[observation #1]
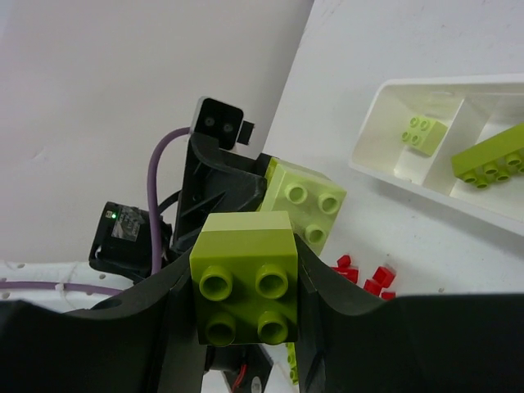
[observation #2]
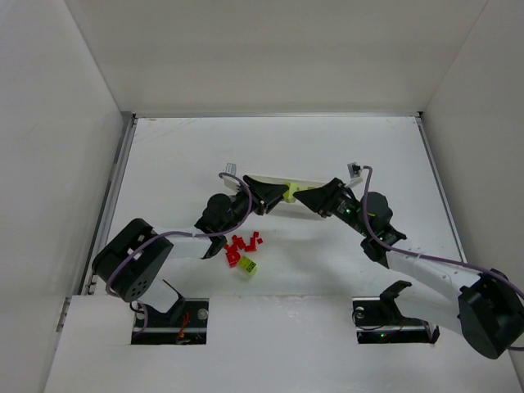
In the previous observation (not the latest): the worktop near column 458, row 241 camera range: 11 in.
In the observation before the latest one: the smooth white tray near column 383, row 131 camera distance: 14 in.
